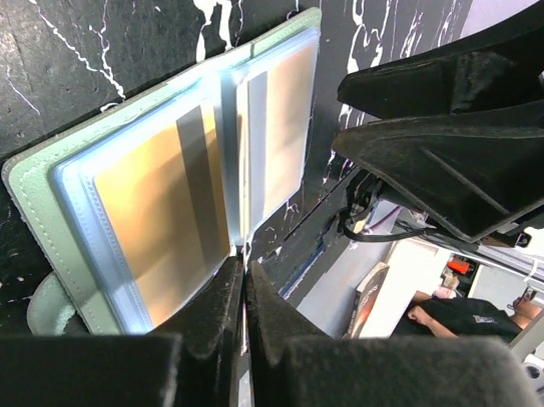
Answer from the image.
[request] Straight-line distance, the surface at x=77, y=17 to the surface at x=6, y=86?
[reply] ~25mm
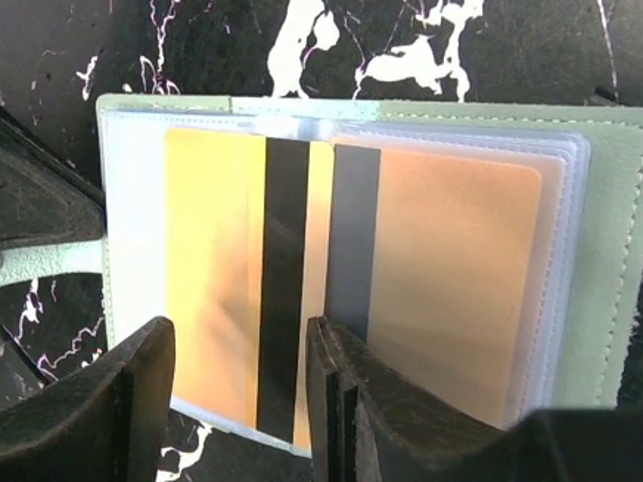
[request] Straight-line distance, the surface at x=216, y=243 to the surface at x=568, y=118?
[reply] ~94mm
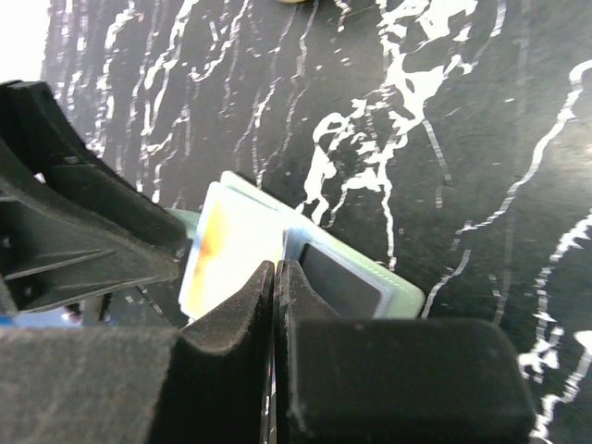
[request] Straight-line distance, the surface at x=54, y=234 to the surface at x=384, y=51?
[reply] ~189mm
